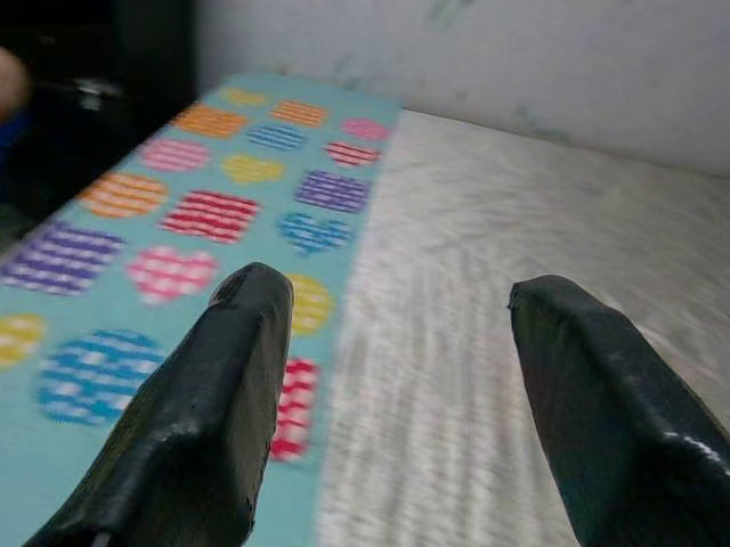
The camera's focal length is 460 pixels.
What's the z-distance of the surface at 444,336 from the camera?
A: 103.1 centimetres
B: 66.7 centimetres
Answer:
B
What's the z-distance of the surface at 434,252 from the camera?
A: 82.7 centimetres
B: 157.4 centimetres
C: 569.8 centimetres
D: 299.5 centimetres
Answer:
A
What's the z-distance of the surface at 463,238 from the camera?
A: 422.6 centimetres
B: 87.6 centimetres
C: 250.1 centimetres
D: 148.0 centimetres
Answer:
B
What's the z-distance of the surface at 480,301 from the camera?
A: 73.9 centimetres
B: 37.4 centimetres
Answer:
A
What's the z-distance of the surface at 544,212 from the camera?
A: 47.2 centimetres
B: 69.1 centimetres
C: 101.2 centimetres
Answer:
C
